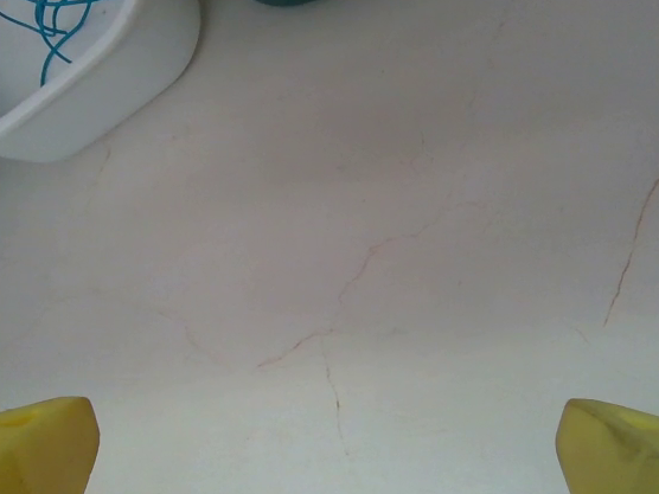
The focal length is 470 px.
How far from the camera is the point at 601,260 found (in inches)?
7.72

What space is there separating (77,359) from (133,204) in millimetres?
95

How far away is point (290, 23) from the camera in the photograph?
240 mm

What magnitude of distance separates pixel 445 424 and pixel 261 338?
0.316 feet

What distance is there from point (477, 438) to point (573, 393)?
0.04 m

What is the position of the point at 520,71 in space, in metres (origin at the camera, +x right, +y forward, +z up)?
(0.085, 0.209, 0.078)

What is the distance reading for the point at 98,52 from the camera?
19.2 cm

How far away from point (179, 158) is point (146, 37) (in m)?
0.07

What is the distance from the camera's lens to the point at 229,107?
0.25 m

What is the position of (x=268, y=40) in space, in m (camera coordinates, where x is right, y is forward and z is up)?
(-0.032, 0.242, 0.107)

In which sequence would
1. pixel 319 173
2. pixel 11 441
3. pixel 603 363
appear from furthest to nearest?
pixel 319 173, pixel 603 363, pixel 11 441

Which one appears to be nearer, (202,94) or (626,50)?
(626,50)

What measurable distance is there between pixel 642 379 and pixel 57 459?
208 millimetres

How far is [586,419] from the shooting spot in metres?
0.09

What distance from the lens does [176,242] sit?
25.0 centimetres

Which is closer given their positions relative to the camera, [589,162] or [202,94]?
[589,162]

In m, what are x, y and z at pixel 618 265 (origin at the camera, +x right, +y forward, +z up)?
(0.120, 0.194, -0.008)

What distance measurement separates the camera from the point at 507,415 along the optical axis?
0.662 feet

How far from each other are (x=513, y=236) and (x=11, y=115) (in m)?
0.23

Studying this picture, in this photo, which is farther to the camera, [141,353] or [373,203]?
[141,353]

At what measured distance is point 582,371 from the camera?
195mm

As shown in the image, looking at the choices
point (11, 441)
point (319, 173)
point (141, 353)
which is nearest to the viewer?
point (11, 441)

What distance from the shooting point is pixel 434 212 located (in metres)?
0.21
